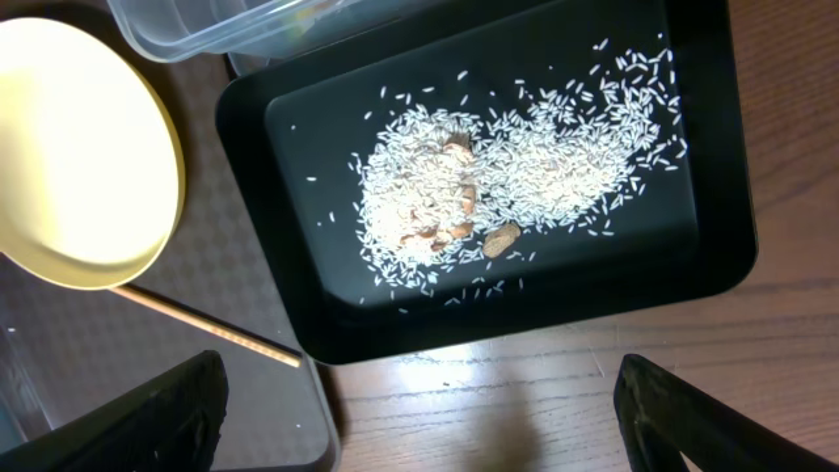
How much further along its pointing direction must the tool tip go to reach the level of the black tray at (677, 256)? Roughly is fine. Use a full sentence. Counting only the direction the gripper points, the black tray at (677, 256) is ahead of the jaw tips by 16 centimeters.
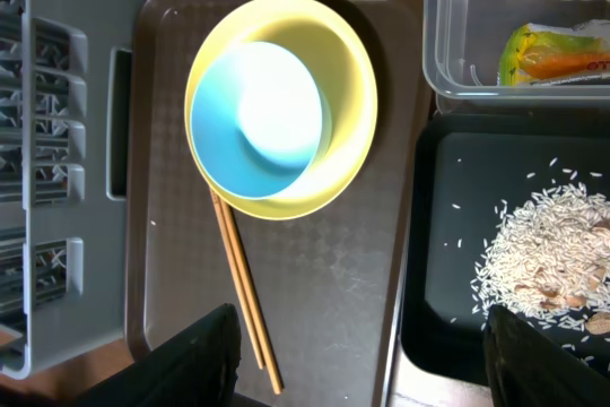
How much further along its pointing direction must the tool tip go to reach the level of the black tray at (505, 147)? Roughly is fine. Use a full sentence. Counting only the direction the gripper points, the black tray at (505, 147) is ahead of the jaw tips by 19 centimeters.
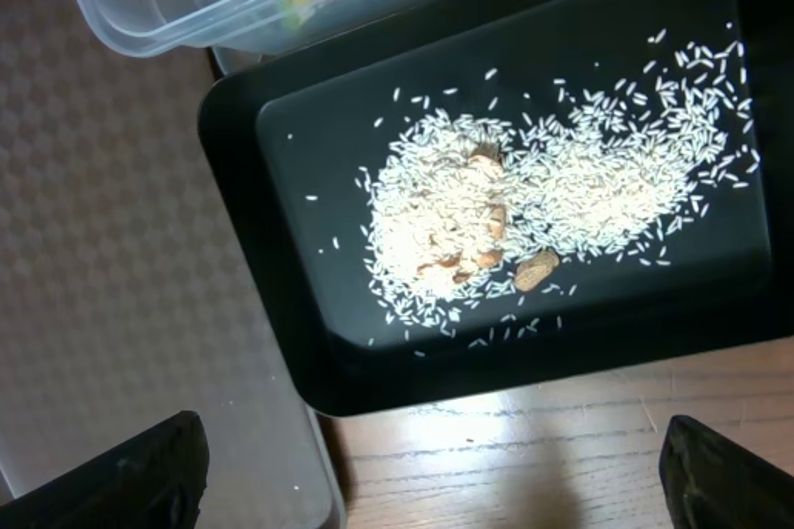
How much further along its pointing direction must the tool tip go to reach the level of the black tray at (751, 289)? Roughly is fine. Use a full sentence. Counting only the direction the gripper points, the black tray at (751, 289) is ahead of the jaw tips by 16 centimeters.
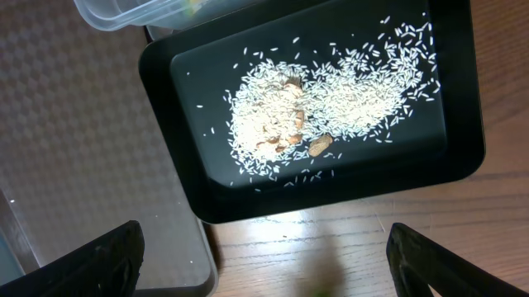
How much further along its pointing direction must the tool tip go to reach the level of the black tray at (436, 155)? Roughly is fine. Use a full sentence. Counting only the direction the gripper points, the black tray at (436, 155) is ahead of the jaw tips by 16 centimeters.
